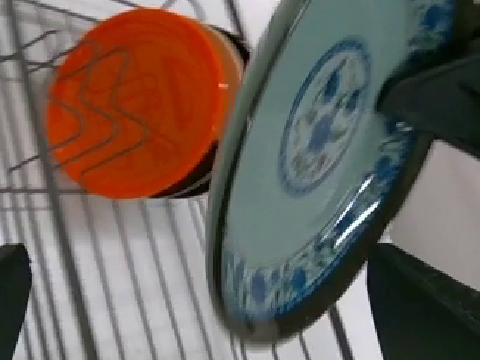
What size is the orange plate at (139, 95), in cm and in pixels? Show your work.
Physical size ≈ 15.0 cm
Edges: (76, 180), (200, 25)
Apparent size = sqrt((200 - 76)^2 + (180 - 25)^2) = 198 px
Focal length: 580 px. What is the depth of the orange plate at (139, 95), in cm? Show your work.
Depth = focal length * physical size / apparent size = 580 * 15.0 / 198 = 43.9 cm
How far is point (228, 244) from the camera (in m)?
0.156
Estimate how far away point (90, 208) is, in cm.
47.1
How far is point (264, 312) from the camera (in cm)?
19.6
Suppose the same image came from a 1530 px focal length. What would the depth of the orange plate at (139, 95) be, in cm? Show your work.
Depth = focal length * physical size / apparent size = 1530 * 15.0 / 198 = 115.9 cm
